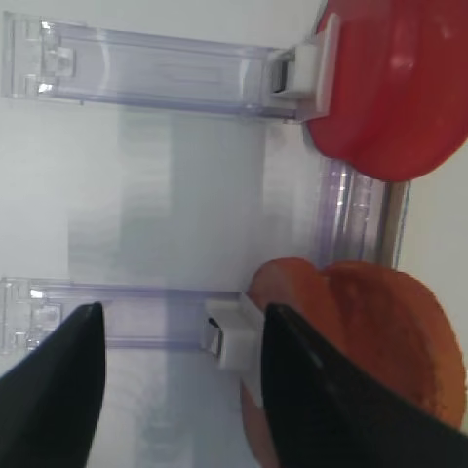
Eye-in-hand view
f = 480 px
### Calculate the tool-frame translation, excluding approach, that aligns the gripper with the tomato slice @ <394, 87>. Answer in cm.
8.2 to the right; 4.7 up

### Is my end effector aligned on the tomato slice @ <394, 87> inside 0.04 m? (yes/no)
No

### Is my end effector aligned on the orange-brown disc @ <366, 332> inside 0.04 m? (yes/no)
No

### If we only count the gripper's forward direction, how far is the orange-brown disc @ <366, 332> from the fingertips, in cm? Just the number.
7.2

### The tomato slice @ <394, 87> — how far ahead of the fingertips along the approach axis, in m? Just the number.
0.086

